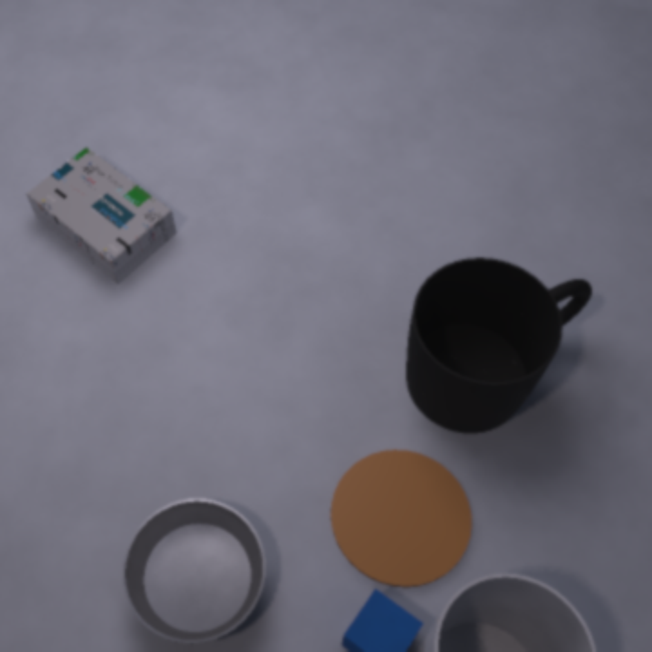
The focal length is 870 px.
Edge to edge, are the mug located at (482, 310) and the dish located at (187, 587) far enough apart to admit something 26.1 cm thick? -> no
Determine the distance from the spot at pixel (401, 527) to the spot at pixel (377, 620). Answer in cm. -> 6.8
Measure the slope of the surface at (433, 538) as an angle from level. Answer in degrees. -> 0
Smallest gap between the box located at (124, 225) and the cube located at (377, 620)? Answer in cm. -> 28.1
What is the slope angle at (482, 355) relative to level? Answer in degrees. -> 0
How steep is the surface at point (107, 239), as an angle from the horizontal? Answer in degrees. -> 0
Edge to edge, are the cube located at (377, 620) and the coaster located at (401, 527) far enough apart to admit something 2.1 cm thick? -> no
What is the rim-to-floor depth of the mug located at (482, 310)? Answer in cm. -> 7.2
